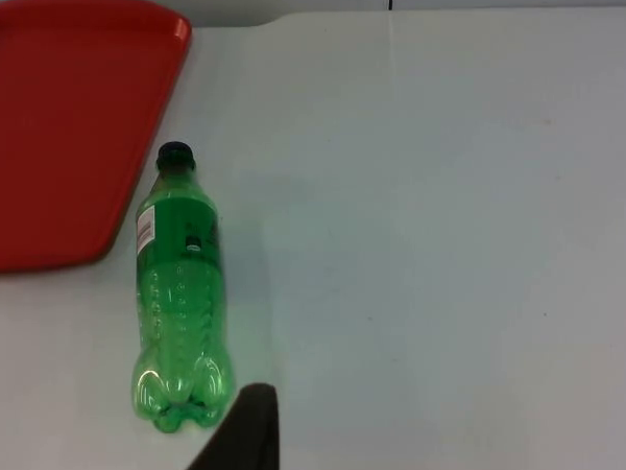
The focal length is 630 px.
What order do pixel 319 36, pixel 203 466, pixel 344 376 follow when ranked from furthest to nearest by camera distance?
pixel 319 36 → pixel 344 376 → pixel 203 466

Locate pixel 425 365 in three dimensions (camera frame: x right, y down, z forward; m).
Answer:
(0.076, 0.088, 0.428)

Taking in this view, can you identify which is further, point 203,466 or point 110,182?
point 110,182

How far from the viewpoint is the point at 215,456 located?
0.277 ft

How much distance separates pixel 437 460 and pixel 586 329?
14.7 cm

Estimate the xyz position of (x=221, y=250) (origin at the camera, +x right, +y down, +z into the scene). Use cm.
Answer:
(-7.2, 1.2, 49.8)

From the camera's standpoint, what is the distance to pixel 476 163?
22.05 inches

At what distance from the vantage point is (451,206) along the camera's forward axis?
0.526 meters

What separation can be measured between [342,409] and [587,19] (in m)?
0.540

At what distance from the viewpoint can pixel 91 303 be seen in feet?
1.530

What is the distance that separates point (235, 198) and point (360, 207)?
10.5 cm

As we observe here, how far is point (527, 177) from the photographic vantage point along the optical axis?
548mm

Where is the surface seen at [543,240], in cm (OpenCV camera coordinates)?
(17.9, 0.5, 50.0)

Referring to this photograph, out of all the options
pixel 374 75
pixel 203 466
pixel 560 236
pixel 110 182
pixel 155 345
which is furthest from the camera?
pixel 374 75

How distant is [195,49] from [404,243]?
0.338 meters

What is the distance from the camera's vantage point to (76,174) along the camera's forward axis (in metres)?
0.553

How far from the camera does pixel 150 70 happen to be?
654 millimetres

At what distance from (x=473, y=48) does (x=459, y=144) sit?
15.5cm

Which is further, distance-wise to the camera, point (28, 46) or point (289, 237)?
point (28, 46)

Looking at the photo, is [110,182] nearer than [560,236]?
No

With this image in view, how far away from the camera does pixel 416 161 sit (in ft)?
1.848

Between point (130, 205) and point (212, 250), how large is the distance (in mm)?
132

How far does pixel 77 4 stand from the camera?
2.300ft
